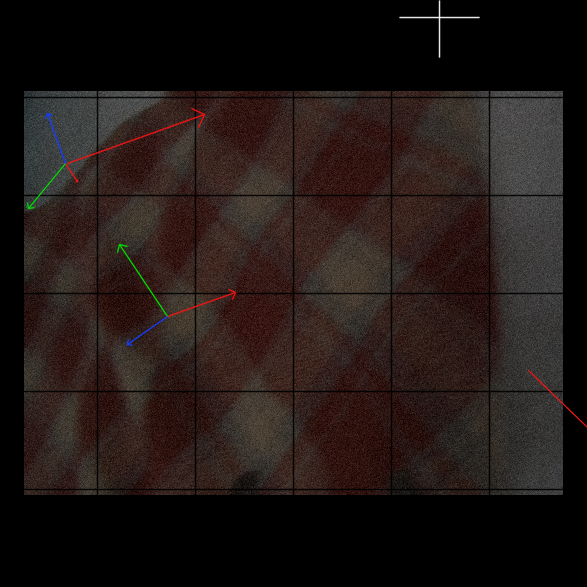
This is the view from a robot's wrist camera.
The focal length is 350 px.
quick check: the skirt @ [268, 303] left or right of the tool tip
left

